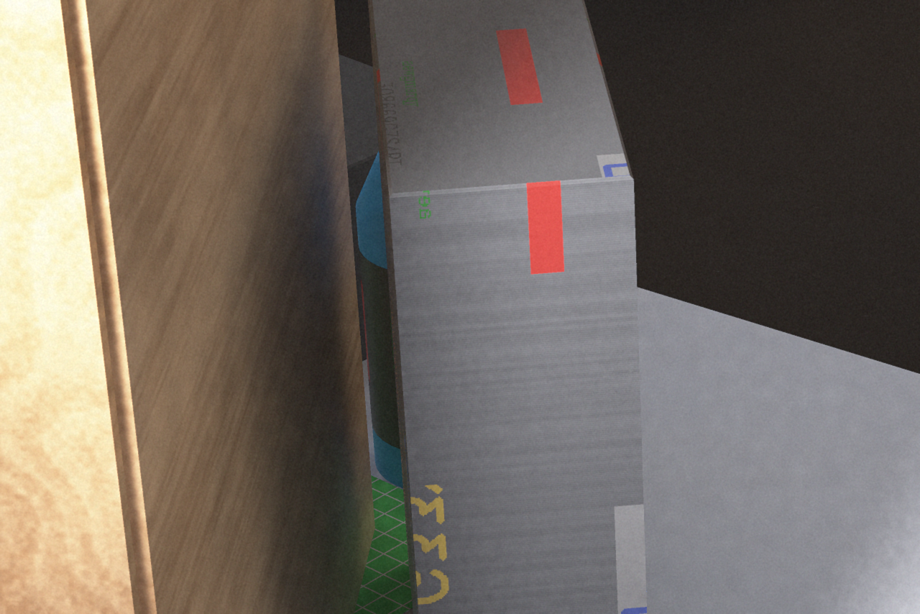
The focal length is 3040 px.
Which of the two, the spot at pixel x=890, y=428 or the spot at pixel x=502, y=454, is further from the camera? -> the spot at pixel x=890, y=428
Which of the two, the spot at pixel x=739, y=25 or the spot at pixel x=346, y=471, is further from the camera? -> the spot at pixel x=739, y=25
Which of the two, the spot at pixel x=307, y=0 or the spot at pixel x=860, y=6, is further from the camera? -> the spot at pixel x=860, y=6
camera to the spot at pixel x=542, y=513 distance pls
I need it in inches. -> about 30.2in
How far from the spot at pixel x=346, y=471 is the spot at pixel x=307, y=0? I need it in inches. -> about 6.0in
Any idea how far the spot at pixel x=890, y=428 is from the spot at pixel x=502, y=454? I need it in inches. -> about 11.8in
